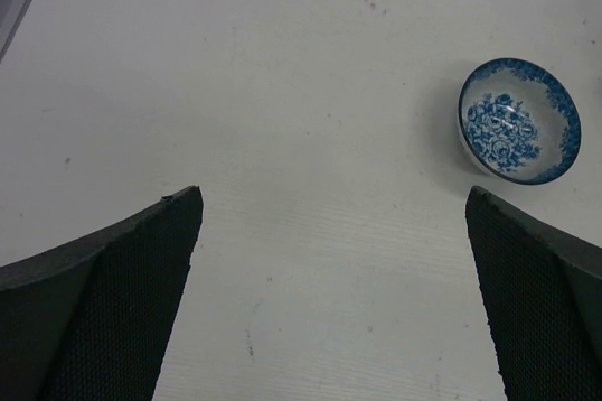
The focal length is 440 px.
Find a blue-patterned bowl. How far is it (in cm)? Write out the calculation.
Pixel: (518, 118)
Opposite edges: (519, 59), (519, 183)
Span in pixels = 183 - 59 = 124 px
Real span ≈ 11.4 cm
Distance from the camera = focal length · real span / span in pixels = 440 · 11.4 / 124 = 40.5 cm
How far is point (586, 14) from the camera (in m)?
0.503
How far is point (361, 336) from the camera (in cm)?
35.5
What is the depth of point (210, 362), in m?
0.329
